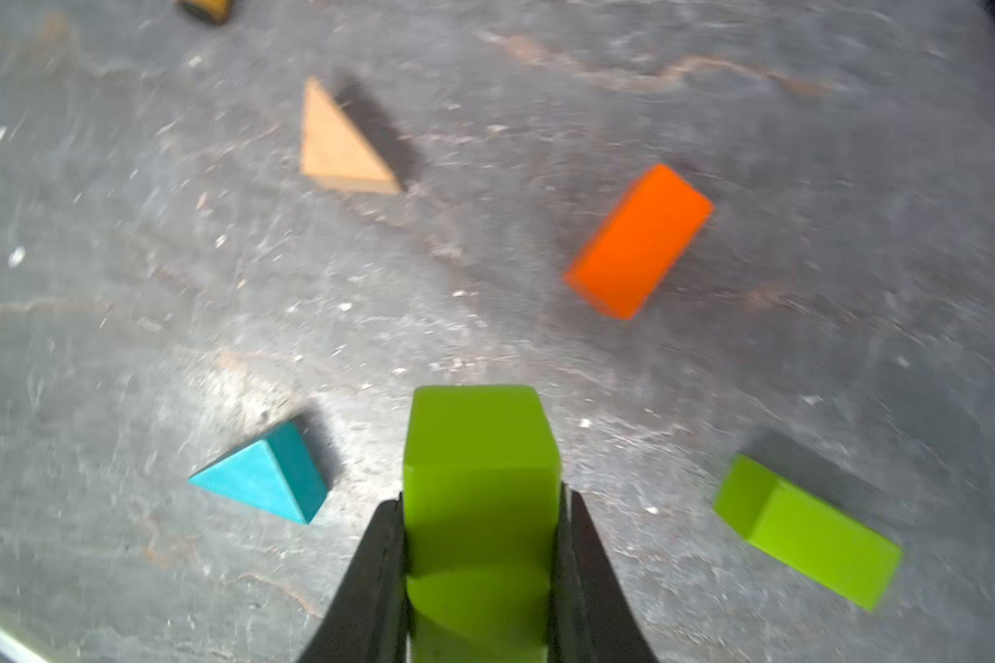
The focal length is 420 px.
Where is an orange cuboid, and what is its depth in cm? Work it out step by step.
Location: (640, 240)
Opposite edges: (591, 304), (685, 182)
Apparent span = sqrt((685 - 591)^2 + (304 - 182)^2) = 154 px
Actual span: about 6.6 cm
Depth = focal length * actual span / apparent span = 420 * 6.6 / 154 = 18.0 cm
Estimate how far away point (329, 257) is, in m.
0.220
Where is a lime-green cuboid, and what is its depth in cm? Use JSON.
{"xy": [479, 447], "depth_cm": 7.9}
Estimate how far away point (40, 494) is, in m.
0.222
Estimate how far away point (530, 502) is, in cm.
7.5
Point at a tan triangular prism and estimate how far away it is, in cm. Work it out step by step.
Location: (342, 149)
Opposite edges: (305, 175), (360, 131)
Apparent span = sqrt((360 - 305)^2 + (175 - 131)^2) = 70 px
Actual span: about 3.2 cm
Depth = focal length * actual span / apparent span = 420 * 3.2 / 70 = 19.2 cm
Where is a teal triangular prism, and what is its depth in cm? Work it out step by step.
Location: (263, 479)
Opposite edges: (241, 447), (284, 518)
Apparent span = sqrt((284 - 241)^2 + (518 - 447)^2) = 83 px
Actual span: about 3.5 cm
Depth = focal length * actual span / apparent span = 420 * 3.5 / 83 = 17.7 cm
